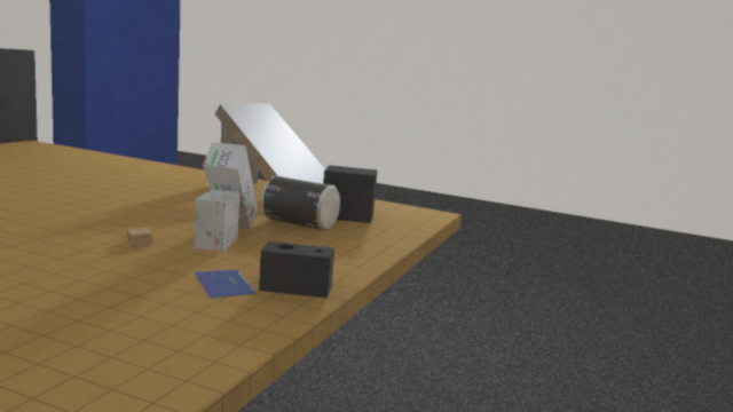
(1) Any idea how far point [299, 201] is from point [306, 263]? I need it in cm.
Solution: ~28.3 centimetres.
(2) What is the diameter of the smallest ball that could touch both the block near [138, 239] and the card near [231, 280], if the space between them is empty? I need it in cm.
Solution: ~12.6 centimetres.
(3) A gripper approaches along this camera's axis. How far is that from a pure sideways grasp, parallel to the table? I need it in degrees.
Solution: ~13°.
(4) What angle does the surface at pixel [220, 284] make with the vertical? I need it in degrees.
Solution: ~90°.
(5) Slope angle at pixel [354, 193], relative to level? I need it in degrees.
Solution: ~90°.
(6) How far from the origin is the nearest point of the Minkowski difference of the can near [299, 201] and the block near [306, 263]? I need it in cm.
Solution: ~22.2 centimetres.
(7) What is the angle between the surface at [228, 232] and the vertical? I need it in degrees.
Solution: ~0°.
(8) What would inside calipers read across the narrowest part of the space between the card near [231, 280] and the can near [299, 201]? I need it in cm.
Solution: ~21.5 centimetres.
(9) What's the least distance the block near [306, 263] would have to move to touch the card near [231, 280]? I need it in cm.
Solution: ~0.5 centimetres.
